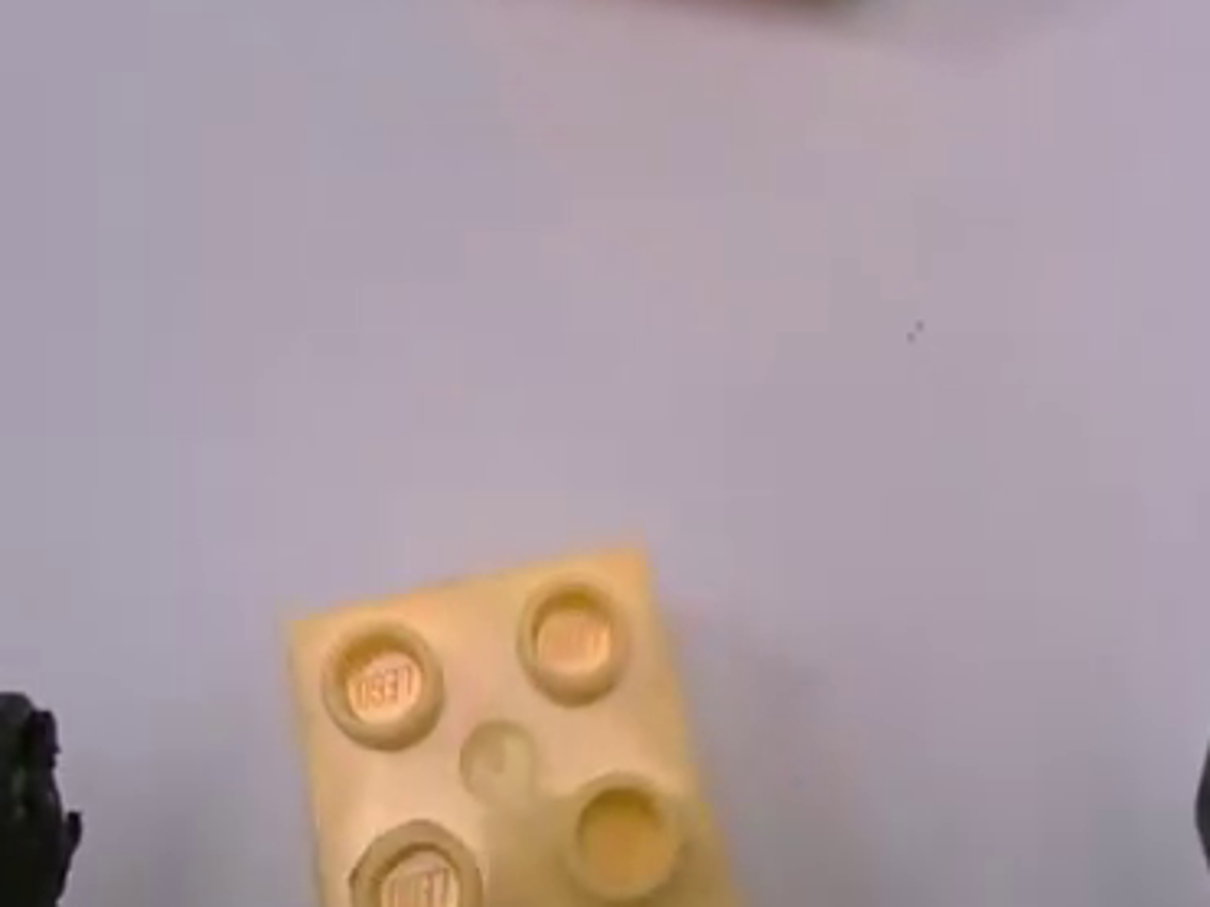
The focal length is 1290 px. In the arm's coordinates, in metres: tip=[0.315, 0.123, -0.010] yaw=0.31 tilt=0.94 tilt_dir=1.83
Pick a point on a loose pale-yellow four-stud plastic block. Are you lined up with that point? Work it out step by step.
Loose pale-yellow four-stud plastic block: at (523, 840)
Going straight down, the gripper lands at: (627, 779)
Offset right in the picture ≈ -0.008 m
Offset up in the picture ≈ -0.005 m
Picture right, in the arm's axes = (cos(yaw), sin(yaw)) = (cos(0.31), sin(0.31)) = (0.952, 0.305)
Picture up, in the arm's axes = (-sin(yaw), cos(yaw)) = (-0.305, 0.952)
Move = offset right × picture right + offset up × picture up = -0.008 × (0.952, 0.305) + (-0.005) × (-0.305, 0.952) = (-0.006, -0.007) m
Target = tip + move = (0.315, 0.123) + (-0.006, -0.007) = (0.309, 0.116) m
Distance to move = √((-0.006)² + (-0.007)²) = 0.009 m
Lined up (within 0.02 m)? 0.009 < 0.02, so yes
